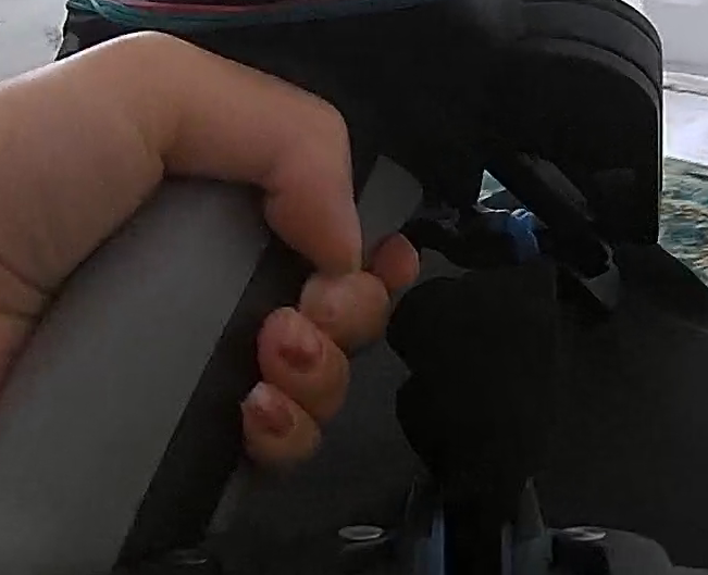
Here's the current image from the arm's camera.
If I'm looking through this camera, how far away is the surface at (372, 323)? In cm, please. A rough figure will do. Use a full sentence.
The surface at (372, 323) lies at roughly 16 cm from the camera.
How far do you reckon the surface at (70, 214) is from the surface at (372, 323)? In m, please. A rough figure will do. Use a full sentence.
The straight-line distance between the surface at (70, 214) and the surface at (372, 323) is 0.06 m.
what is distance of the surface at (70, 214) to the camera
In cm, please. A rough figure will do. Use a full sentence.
The range from the camera to the surface at (70, 214) is 12 cm.
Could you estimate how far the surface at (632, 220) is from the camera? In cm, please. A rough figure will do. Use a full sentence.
The distance between the lens and the surface at (632, 220) is 21 cm.
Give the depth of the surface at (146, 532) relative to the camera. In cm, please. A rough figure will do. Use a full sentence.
The surface at (146, 532) has a depth from the camera of 12 cm.
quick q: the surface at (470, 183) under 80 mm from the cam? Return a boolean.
False
